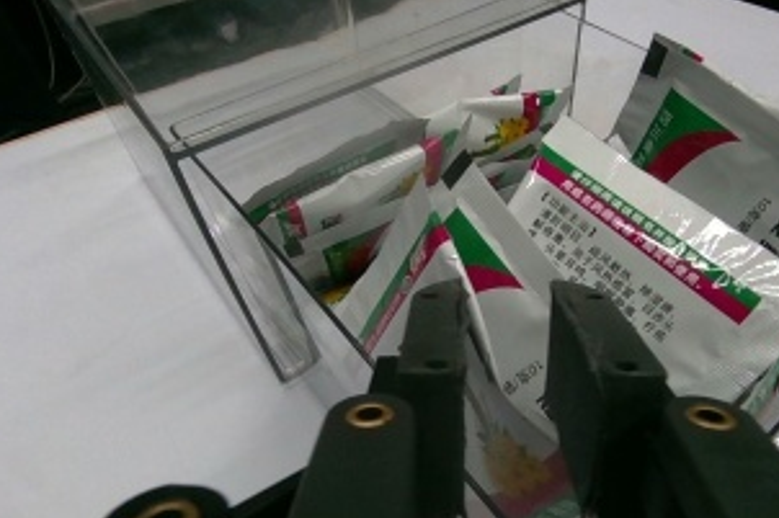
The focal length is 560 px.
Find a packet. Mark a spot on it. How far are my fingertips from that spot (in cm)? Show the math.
Where the fingertips would meet: pixel (499, 333), depth ≈ 11.4 cm
Packet: pixel (718, 302), depth ≈ 11.9 cm
Ahead = object depth - fingertip depth = 11.9 - 11.4 = 0.5 cm
Right of the fingertips ≈ 4.7 cm
Down from the fingertips ≈ -0.6 cm
Total distance = √(ahead² + right² + down²) = √(0.5² + 4.7² + (-0.6)²) = 4.8 cm
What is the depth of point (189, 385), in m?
0.228
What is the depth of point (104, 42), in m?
0.265
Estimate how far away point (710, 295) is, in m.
0.119
